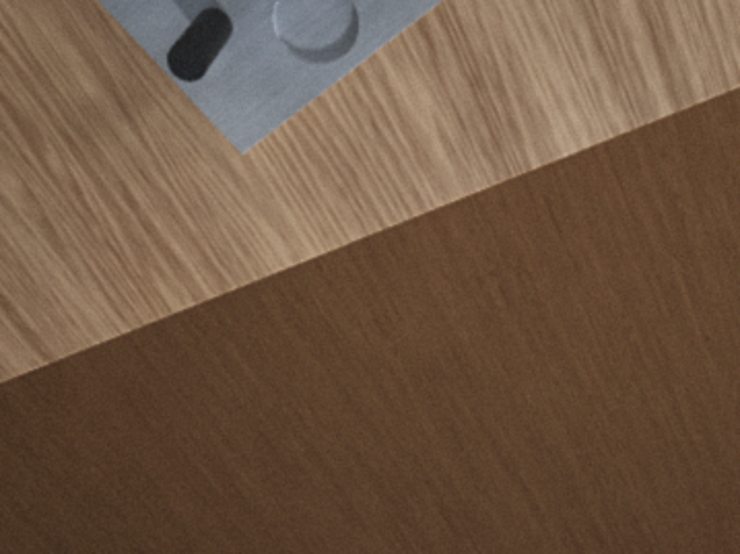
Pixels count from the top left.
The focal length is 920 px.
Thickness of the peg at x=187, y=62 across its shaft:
1.8 cm
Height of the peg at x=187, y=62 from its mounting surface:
5.0 cm
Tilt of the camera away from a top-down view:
33°
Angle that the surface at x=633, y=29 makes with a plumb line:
90°
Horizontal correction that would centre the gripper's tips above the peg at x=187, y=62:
10.8 cm
